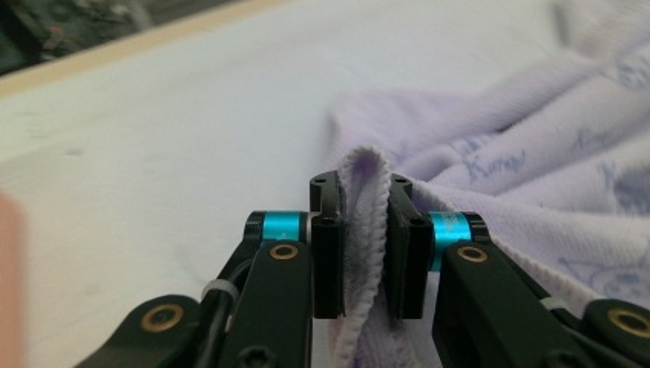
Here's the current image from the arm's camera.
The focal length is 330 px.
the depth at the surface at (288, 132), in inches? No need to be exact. 8 inches or so.
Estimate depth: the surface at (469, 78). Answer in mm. It's about 228 millimetres away.
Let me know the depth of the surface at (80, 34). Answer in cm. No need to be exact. Its depth is about 124 centimetres.
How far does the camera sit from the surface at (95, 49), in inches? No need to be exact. The camera is 11 inches from the surface at (95, 49).
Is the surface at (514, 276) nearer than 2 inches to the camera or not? No
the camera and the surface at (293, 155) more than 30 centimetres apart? No
